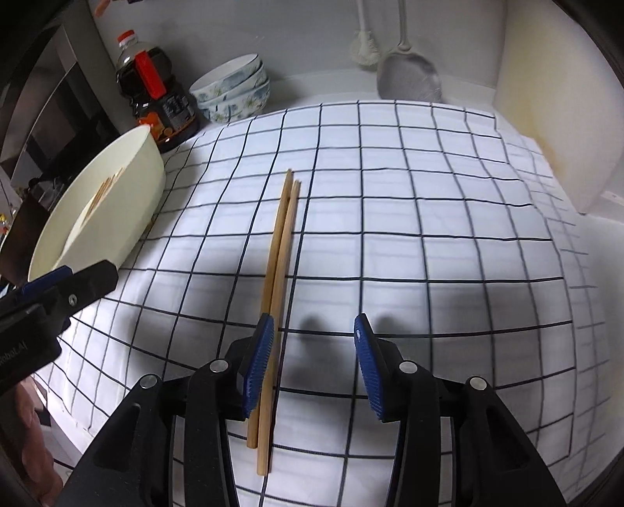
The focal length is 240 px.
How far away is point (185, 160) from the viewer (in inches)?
11.27

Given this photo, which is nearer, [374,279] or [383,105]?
[374,279]

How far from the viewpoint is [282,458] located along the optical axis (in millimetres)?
112

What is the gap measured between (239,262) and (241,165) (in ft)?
0.450

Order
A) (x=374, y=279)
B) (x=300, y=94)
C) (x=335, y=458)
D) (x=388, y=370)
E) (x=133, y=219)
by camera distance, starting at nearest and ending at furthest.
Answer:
(x=388, y=370) → (x=335, y=458) → (x=374, y=279) → (x=133, y=219) → (x=300, y=94)

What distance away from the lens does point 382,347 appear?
9.2 cm

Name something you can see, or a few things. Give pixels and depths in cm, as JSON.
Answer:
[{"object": "checked cloth", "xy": [429, 234], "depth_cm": 17.4}]

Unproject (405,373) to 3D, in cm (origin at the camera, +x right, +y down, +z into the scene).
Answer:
(3.2, 3.7, 7.3)

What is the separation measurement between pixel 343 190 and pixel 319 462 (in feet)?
0.703

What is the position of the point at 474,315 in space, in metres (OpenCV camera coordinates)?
(0.111, 0.034, 0.137)

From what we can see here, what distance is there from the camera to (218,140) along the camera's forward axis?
281 millimetres

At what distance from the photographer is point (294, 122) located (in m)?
0.262

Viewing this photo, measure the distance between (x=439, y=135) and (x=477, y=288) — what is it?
0.192 m

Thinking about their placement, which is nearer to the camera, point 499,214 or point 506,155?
point 499,214

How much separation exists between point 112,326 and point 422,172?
0.353 metres

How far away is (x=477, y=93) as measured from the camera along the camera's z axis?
0.276 metres

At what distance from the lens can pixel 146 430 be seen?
4.3 cm

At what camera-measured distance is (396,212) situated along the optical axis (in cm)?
18.9
